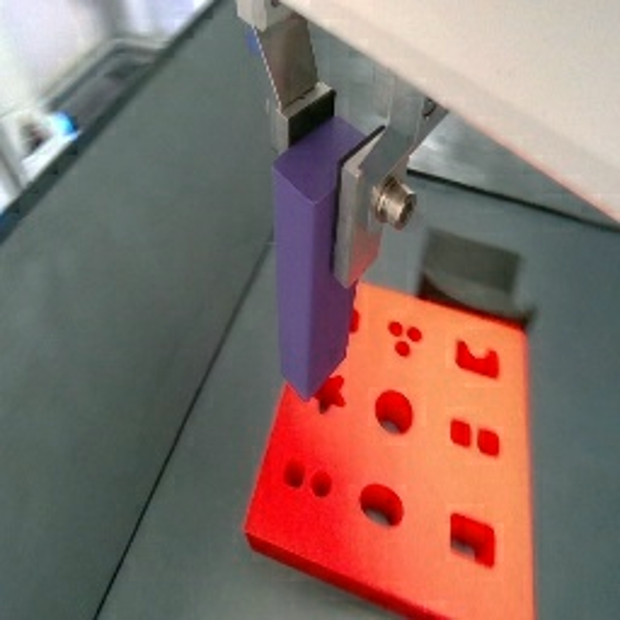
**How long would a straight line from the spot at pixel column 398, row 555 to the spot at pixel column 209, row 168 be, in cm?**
38.7cm

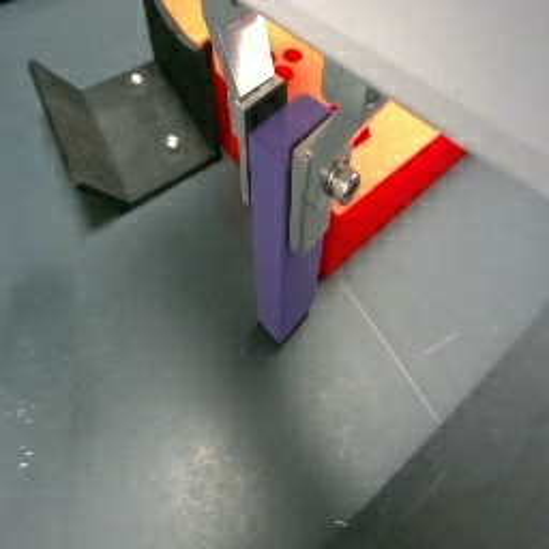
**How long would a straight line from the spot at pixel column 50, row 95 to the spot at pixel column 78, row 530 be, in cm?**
22.5cm

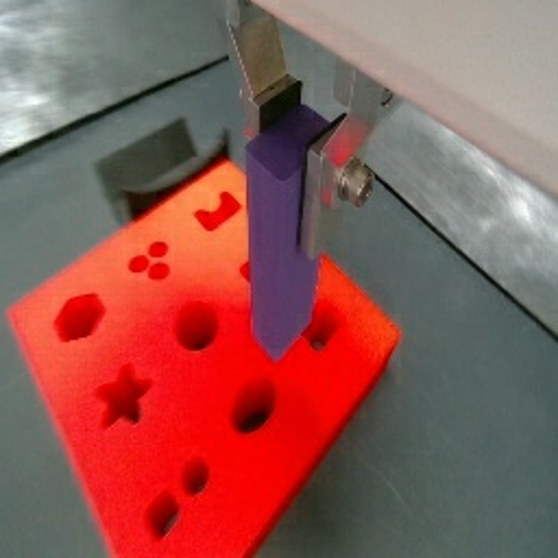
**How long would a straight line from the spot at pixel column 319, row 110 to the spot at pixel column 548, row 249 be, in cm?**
30.8cm

